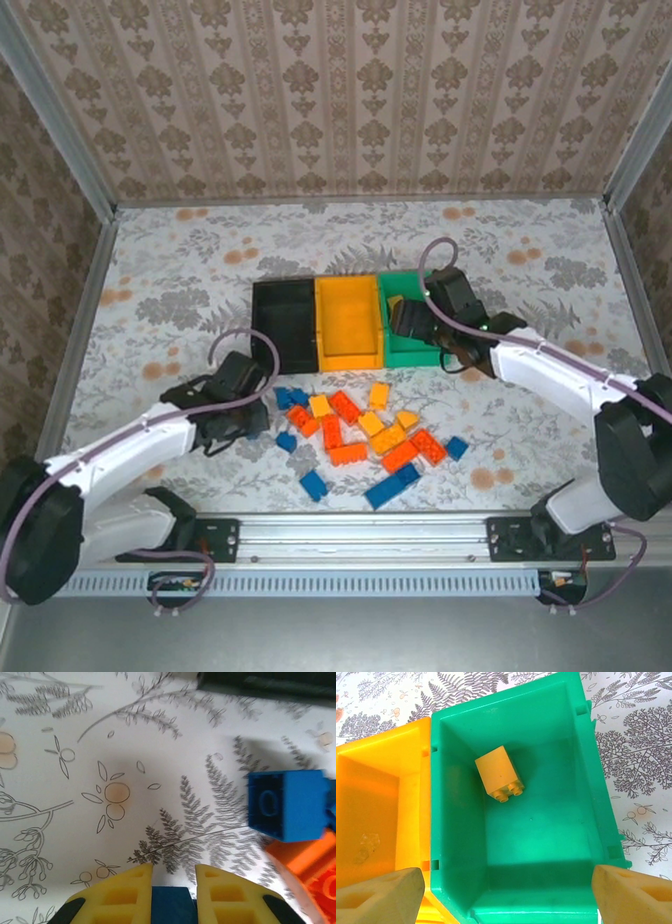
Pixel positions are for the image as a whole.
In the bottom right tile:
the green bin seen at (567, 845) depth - 19 cm
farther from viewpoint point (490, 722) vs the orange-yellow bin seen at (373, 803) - the orange-yellow bin seen at (373, 803)
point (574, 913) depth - 14 cm
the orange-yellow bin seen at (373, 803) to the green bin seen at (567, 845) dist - 21 cm
